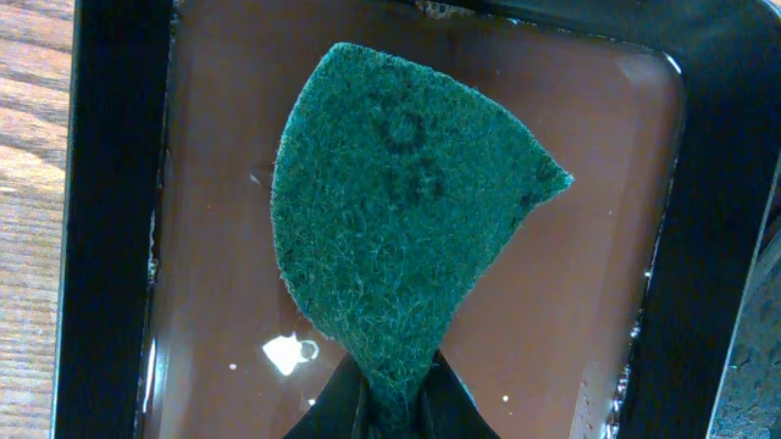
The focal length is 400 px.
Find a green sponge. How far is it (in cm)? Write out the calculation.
Location: (416, 172)
Opposite edges: (313, 323), (468, 88)
Size in pixels = √((468 - 313)² + (323 - 88)²) = 282 px
True size ≈ 5.3 cm
Distance from the camera = focal length · true size / size in pixels = 400 · 5.3 / 282 = 7.5 cm
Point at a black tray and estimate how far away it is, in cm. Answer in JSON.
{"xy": [716, 35], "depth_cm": 11.7}
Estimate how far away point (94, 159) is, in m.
0.100
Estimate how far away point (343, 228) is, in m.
0.072
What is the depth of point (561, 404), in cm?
15.0
